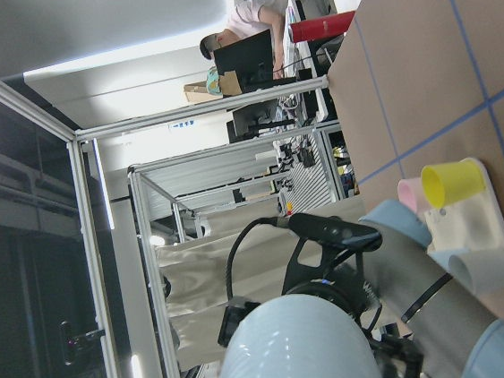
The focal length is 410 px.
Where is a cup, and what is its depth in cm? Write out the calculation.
Position in the image: (448, 183)
Edges: (448, 163), (457, 201)
Apparent size = √((457 - 448)² + (201 - 163)²) = 39 px
Real size ≈ 6.6 cm
Distance = focal length × real size / apparent size = 410 × 6.6 / 39 = 69.4 cm
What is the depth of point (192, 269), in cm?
190.3
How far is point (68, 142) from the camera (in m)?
1.39
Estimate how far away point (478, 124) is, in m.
0.68
